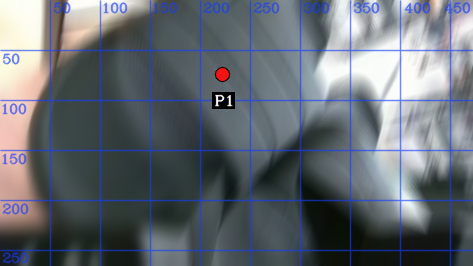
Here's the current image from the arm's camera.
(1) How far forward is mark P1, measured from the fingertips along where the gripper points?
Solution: 0.017 m
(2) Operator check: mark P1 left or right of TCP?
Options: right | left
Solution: left
